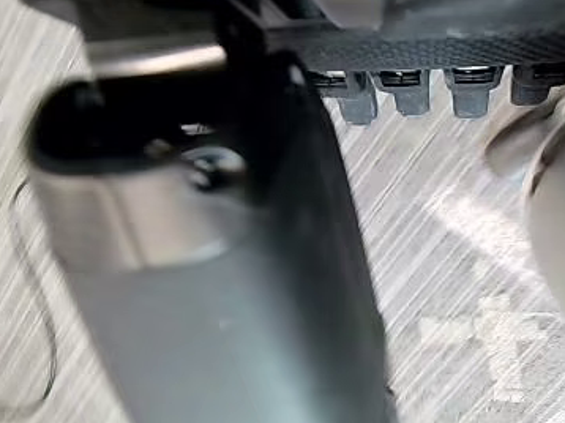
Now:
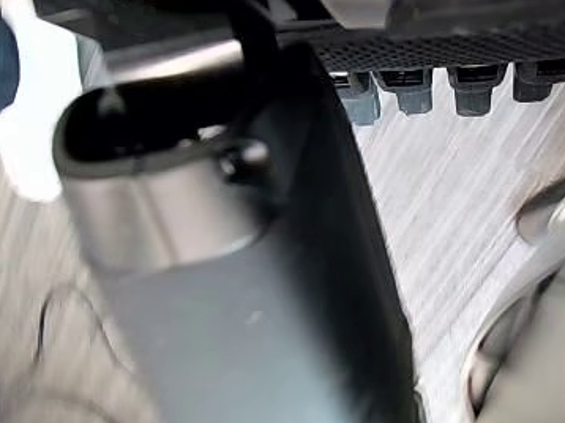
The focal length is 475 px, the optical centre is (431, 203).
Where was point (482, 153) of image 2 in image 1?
hidden
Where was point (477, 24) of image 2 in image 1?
on the gripper
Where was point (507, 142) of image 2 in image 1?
hidden
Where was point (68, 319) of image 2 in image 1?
out of view
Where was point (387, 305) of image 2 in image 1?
on the gripper
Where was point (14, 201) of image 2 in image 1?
out of view
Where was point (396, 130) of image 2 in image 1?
hidden
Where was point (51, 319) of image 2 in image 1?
out of view
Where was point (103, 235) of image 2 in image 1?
on the gripper
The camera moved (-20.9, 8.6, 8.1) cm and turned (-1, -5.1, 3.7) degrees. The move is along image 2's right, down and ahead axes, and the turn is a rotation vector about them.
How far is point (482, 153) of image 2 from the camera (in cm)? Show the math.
In image 1: hidden, so can't triangulate
Estimated depth ≈ 58.1 cm
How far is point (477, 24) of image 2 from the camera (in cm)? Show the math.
In image 1: it moves with the camera, so can't triangulate
Estimated depth ≈ 5.8 cm
